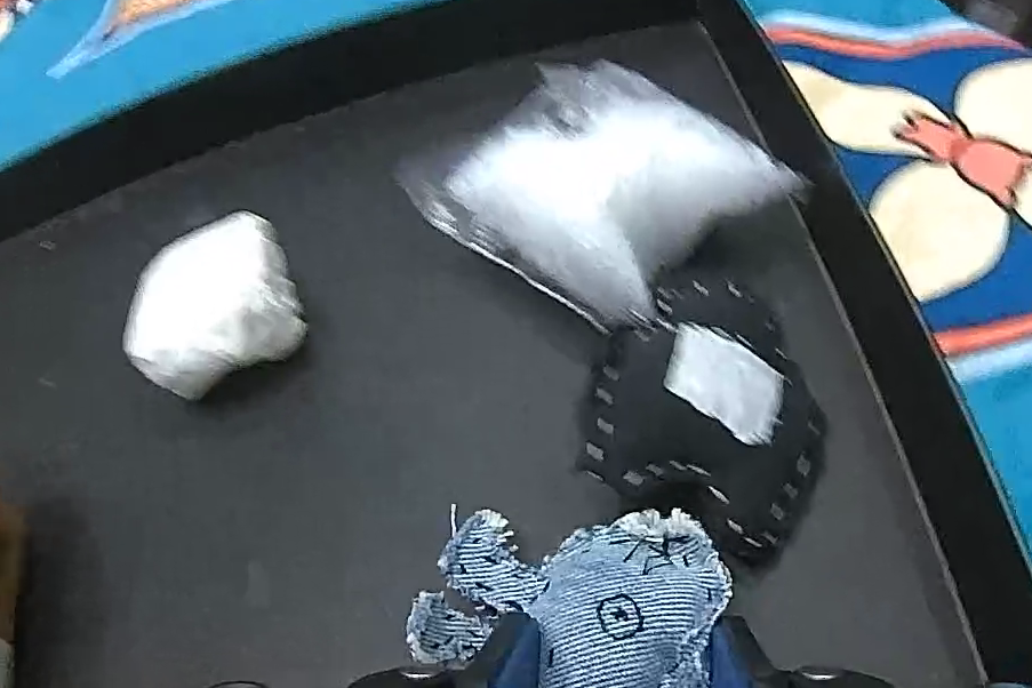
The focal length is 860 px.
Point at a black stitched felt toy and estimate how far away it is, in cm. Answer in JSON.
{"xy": [700, 399], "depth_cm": 17.3}
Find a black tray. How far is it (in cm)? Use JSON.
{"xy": [261, 533], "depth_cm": 19.5}
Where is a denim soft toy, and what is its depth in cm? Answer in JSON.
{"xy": [630, 600], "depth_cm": 13.2}
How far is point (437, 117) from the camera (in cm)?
26.2
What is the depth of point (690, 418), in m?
0.173
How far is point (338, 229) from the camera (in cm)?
24.2
